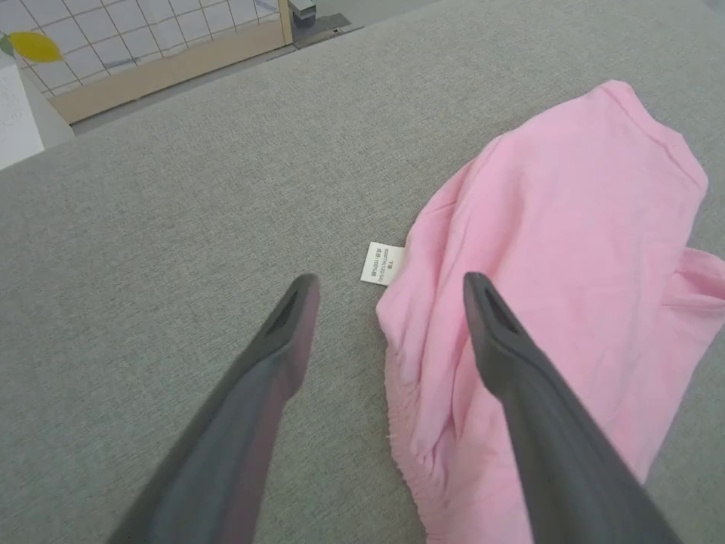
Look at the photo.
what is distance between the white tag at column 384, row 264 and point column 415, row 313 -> 1.5 in
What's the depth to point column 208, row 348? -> 7.9 in
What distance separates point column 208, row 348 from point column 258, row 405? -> 5.7 in
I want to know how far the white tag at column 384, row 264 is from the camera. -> 9.0 in
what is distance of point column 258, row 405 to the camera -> 2.8 in
